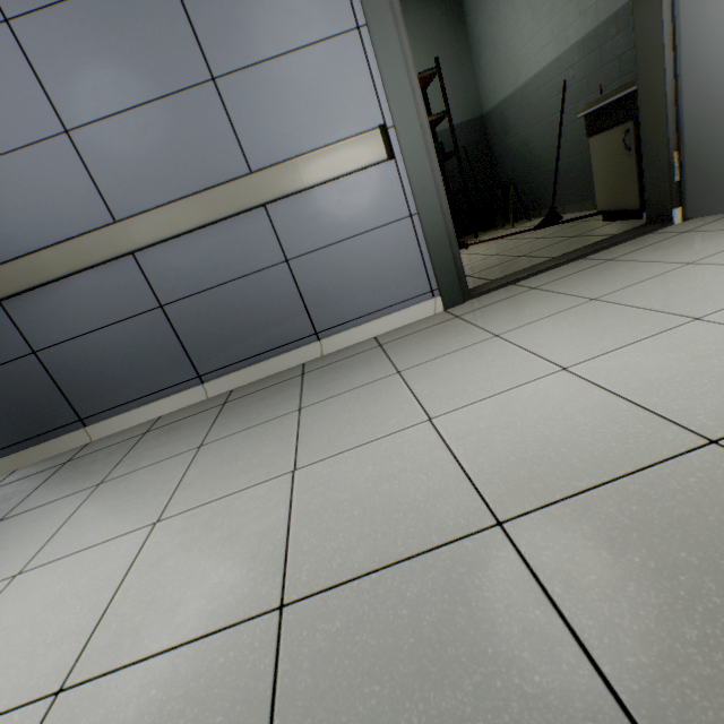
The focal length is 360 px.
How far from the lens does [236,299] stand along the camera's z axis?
7.41 ft

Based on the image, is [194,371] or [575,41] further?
[575,41]

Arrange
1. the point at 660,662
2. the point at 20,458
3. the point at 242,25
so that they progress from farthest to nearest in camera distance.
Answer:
the point at 20,458
the point at 242,25
the point at 660,662

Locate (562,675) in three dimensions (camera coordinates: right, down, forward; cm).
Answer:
(29, 45, 52)

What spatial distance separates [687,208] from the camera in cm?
233

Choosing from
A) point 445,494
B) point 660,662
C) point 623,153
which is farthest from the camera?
point 623,153

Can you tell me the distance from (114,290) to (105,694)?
6.68 feet

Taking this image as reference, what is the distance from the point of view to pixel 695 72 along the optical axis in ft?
6.70

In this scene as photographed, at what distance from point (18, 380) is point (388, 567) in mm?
2645

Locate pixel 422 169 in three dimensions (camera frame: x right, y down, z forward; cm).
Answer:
(36, -114, 214)

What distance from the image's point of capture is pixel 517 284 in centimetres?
241

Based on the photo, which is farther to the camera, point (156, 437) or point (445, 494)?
point (156, 437)

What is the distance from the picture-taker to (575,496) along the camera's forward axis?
782mm

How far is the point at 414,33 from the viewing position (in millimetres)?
5086

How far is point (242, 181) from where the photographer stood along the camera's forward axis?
79.4 inches

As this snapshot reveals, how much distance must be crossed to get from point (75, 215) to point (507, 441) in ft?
8.10

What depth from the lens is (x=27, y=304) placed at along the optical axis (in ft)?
6.95

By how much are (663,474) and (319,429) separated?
42.1 inches

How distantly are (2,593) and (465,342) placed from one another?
1.97 meters

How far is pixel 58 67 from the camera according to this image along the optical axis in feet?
5.96

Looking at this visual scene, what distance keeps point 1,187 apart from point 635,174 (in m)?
4.06

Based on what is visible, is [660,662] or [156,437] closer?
[660,662]

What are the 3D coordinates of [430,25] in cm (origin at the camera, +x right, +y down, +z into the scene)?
(96, -472, 508)
